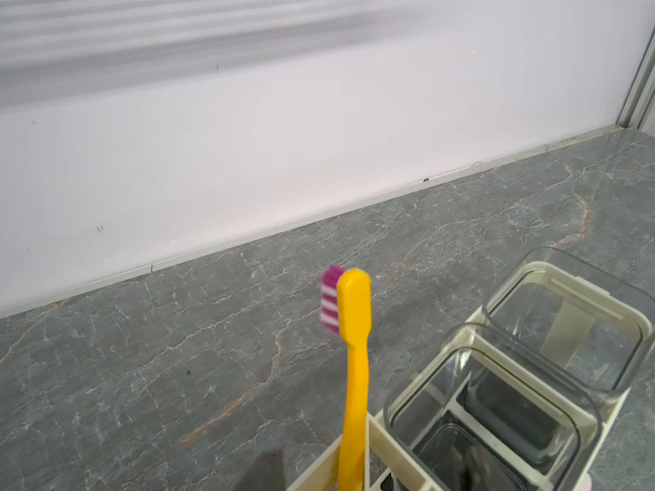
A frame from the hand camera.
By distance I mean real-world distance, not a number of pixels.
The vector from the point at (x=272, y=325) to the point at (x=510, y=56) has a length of 0.426 m.
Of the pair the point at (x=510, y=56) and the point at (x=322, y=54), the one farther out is the point at (x=510, y=56).
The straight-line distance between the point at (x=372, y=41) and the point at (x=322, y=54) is 0.058 m.
